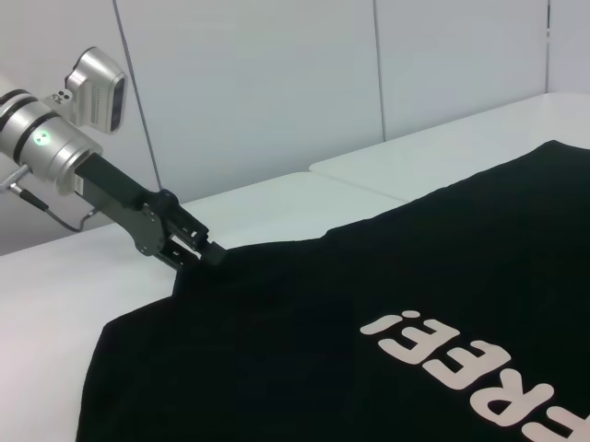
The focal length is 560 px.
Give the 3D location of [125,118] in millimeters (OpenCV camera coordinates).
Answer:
(-241, -144, 775)

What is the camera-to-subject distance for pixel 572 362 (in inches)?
14.08

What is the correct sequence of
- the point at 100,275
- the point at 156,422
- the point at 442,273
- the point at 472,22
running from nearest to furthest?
the point at 156,422 < the point at 442,273 < the point at 100,275 < the point at 472,22

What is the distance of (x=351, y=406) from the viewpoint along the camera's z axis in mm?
344

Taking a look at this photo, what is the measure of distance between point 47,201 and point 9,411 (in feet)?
1.356

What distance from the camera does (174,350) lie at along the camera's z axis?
424 mm

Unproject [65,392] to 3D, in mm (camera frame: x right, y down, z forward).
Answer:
(-168, 122, 403)

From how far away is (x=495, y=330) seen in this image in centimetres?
40.1

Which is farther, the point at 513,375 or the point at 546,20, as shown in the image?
the point at 546,20

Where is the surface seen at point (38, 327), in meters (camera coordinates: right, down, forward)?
(-0.234, 0.094, 0.504)

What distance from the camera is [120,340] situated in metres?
0.448

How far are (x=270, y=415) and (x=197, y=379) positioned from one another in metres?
0.069

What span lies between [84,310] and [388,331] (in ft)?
0.939

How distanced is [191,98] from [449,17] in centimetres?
48.0

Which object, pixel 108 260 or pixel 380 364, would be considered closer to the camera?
pixel 380 364

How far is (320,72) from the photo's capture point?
0.889 meters

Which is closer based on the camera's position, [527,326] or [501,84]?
[527,326]

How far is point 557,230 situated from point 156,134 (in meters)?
0.537

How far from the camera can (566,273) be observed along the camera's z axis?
46.3 cm

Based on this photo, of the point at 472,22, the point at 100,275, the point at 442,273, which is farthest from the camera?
the point at 472,22

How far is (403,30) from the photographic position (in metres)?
0.937

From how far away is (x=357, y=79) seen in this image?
92.3 centimetres

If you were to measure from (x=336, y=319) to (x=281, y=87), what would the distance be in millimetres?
517
